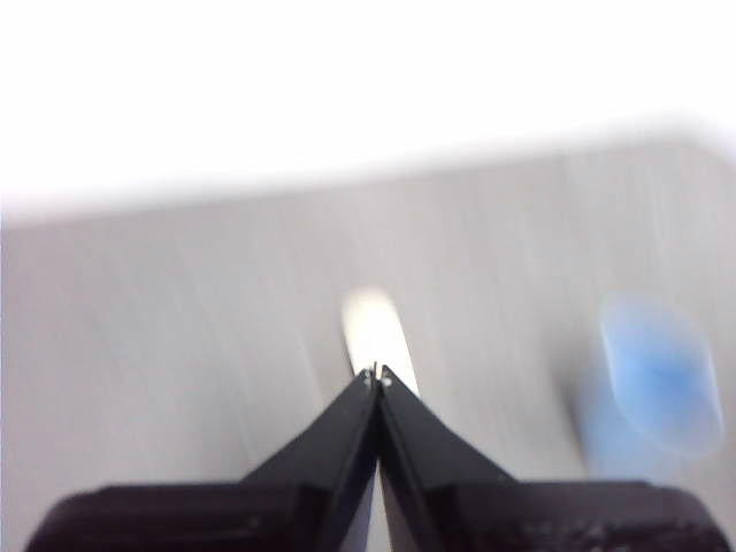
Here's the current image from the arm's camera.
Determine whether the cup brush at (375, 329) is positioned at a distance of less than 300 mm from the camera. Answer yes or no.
no
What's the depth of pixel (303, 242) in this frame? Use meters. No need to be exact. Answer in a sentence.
Along the camera's viewing axis, pixel (303, 242) is 0.65 m out.
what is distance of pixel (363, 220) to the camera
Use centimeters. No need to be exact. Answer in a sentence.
The distance between the lens and pixel (363, 220) is 69 cm.
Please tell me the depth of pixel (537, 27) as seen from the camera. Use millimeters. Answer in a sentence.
Looking through the camera, pixel (537, 27) is about 731 mm away.
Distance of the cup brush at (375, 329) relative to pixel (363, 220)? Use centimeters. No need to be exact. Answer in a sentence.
The distance separating pixel (363, 220) and the cup brush at (375, 329) is roughly 19 cm.
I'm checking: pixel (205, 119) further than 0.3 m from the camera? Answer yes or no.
yes
